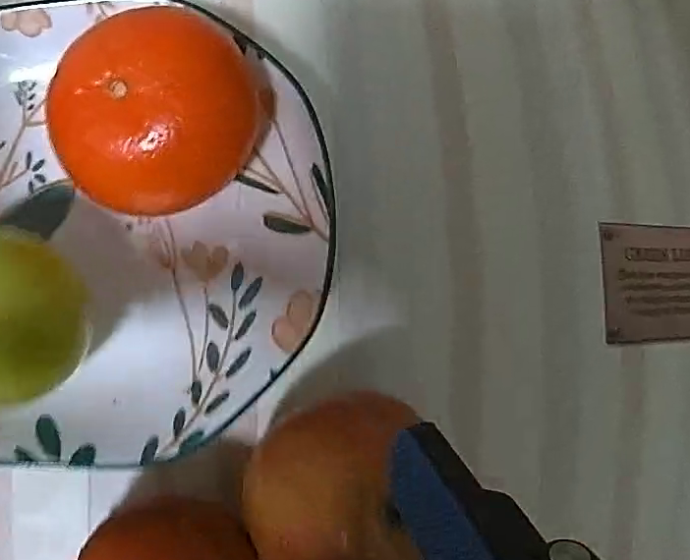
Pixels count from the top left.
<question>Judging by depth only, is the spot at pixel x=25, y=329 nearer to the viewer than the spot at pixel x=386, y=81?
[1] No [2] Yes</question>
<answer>2</answer>
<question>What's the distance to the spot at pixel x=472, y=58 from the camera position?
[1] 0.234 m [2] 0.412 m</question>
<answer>1</answer>
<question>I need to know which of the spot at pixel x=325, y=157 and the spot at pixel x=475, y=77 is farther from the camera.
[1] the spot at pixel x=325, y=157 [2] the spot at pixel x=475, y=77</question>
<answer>2</answer>
